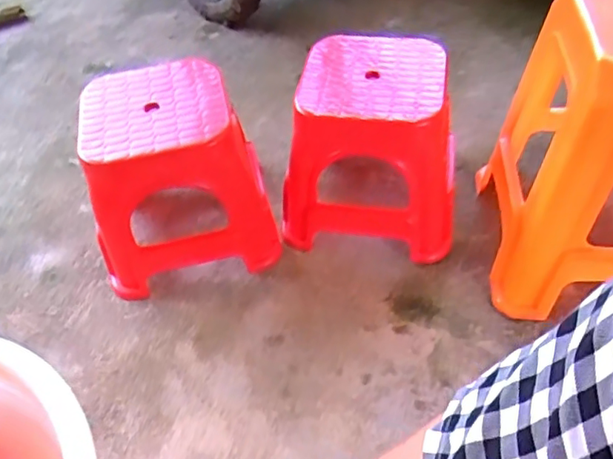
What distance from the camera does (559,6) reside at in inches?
37.59

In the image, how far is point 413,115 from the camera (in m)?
0.959

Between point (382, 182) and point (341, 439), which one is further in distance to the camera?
point (382, 182)

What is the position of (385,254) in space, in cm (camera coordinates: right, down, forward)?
(15.9, 5.0, 113.5)

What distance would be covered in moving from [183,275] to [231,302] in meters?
0.120

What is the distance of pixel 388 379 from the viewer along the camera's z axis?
97.5cm

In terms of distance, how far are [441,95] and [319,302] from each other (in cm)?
43.2

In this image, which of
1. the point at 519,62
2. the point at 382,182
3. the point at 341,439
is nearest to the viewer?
the point at 341,439

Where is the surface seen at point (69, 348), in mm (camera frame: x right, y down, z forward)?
(-450, 226, 1077)

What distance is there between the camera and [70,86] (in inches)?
58.93

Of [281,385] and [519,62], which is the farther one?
[519,62]

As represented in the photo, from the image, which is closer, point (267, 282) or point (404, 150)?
point (404, 150)

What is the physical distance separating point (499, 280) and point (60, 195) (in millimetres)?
957

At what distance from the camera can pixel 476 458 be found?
26.6 cm

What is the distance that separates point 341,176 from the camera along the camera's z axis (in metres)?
1.263

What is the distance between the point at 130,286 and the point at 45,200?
0.359m

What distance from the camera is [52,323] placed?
1.109 metres

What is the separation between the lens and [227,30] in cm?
163.5

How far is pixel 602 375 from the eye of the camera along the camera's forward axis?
0.215 metres

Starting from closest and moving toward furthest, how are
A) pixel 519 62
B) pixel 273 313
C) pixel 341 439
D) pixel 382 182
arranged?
pixel 341 439 → pixel 273 313 → pixel 382 182 → pixel 519 62

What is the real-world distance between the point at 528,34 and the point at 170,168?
1.318 metres

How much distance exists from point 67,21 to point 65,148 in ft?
2.005

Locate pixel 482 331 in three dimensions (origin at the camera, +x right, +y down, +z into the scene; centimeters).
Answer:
(32.4, 18.7, 104.3)
